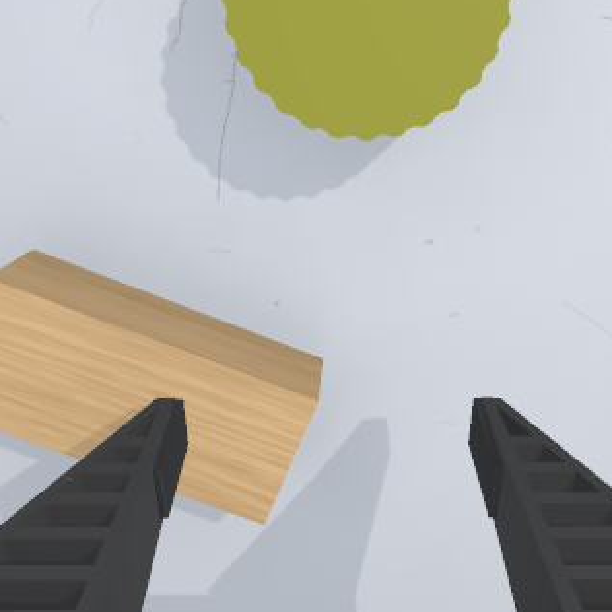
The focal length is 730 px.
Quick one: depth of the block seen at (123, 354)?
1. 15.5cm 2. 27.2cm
1
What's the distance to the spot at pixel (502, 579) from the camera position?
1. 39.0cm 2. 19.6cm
2
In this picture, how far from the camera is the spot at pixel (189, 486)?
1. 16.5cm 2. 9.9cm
1
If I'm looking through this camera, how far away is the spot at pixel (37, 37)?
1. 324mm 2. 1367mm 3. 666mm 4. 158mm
4
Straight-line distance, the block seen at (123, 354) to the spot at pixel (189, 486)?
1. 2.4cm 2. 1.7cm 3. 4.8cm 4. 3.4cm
4
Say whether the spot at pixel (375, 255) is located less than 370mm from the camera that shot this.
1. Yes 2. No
1
